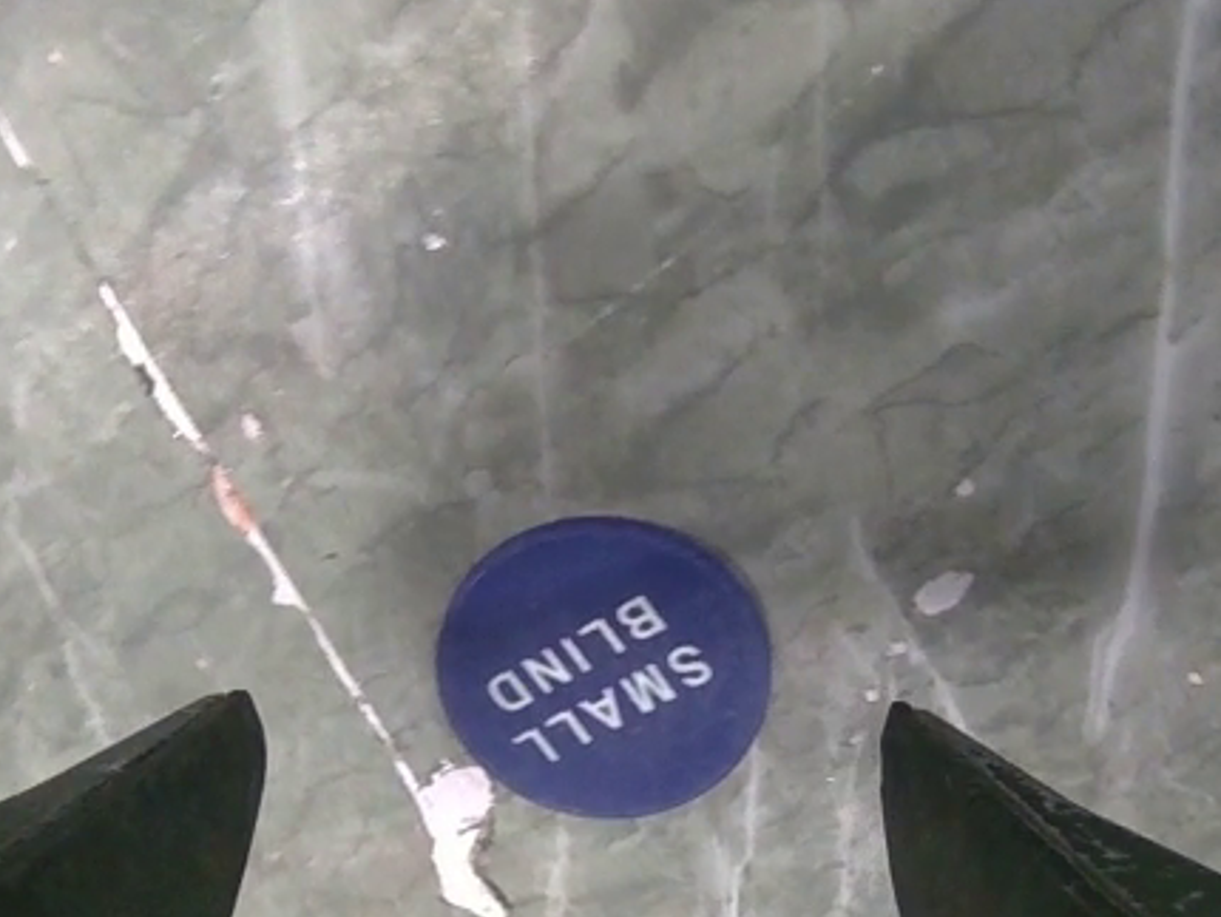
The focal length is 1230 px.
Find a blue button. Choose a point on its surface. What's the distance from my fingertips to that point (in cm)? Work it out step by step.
Where the fingertips would meet: pixel (565, 728), depth ~ 14.9 cm
Blue button: pixel (606, 634), depth ~ 17.2 cm
Forward = object depth - fingertip depth = 17.2 - 14.9 = 2.3 cm
Right of the fingertips ~ 0.5 cm
Down from the fingertips ~ -1.0 cm
Straight-line distance = sqrt(forward**2 + right**2 + down**2) = sqrt(2.3**2 + 0.5**2 + (-1.0)**2) = 2.6 cm
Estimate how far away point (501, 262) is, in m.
0.154
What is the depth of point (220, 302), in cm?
15.9
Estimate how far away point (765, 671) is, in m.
0.173
